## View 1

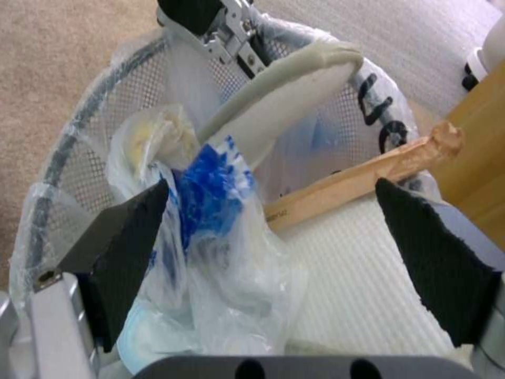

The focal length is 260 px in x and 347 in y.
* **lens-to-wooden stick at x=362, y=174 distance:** 0.159 m.
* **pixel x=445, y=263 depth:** 0.084 m.
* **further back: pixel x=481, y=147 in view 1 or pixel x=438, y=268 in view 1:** Pixel x=481, y=147 in view 1.
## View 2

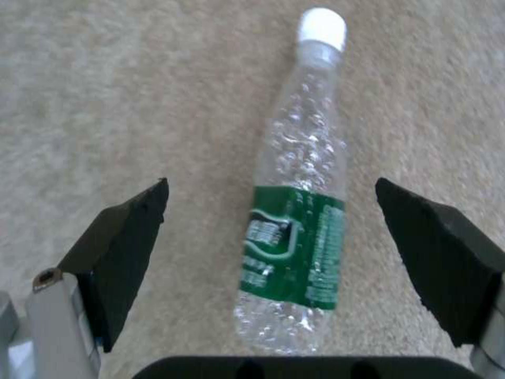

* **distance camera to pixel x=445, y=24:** 0.224 m.
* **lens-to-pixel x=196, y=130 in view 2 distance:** 0.212 m.
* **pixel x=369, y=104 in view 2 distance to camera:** 0.225 m.
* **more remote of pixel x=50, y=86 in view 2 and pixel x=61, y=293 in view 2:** Pixel x=50, y=86 in view 2.
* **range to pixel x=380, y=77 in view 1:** 0.174 m.
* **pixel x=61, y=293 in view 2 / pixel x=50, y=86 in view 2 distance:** 0.195 m.
